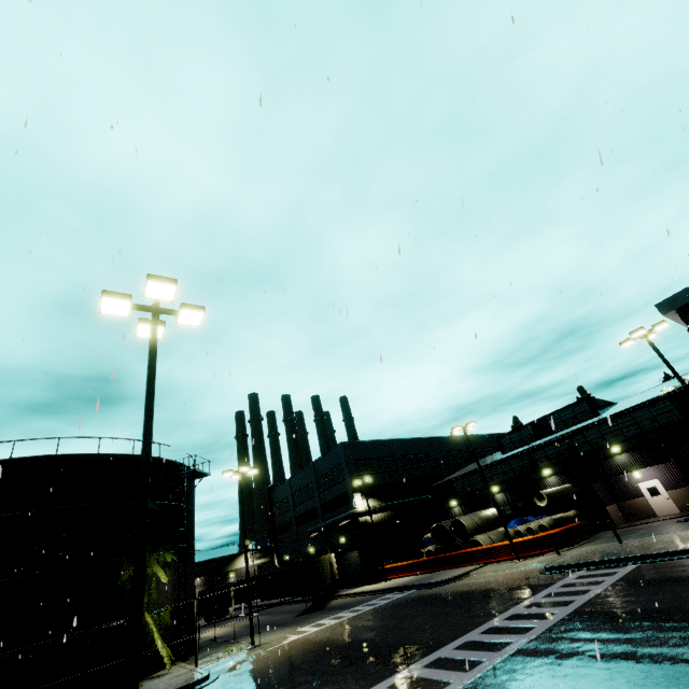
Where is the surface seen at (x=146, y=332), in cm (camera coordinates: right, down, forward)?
(-565, -35, 986)

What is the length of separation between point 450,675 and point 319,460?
129ft

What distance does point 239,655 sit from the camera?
1883 cm

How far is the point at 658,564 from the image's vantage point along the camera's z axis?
14.5 metres

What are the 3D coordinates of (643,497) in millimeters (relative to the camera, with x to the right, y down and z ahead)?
(24119, 12385, 27812)

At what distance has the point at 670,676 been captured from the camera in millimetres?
6582

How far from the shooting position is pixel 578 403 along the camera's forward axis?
3325 centimetres

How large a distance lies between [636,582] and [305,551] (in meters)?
43.4

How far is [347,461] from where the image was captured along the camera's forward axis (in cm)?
4200

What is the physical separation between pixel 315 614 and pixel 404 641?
56.2ft

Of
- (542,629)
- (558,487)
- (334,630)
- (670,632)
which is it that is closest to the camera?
(670,632)

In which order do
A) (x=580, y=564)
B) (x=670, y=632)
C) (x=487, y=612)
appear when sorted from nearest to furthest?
(x=670, y=632) < (x=487, y=612) < (x=580, y=564)

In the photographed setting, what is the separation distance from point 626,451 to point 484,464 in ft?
43.8

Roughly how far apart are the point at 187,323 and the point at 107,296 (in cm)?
206

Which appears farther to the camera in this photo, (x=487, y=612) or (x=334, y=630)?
(x=334, y=630)

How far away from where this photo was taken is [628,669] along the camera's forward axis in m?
7.23

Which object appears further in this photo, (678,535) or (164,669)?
(164,669)

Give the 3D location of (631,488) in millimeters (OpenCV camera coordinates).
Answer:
(23735, 11890, 28500)

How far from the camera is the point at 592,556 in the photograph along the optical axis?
60.4ft

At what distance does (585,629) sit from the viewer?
32.4ft

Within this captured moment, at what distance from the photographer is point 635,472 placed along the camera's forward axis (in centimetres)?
2728

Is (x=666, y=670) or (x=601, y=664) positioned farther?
(x=601, y=664)

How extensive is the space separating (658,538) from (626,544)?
1569 mm
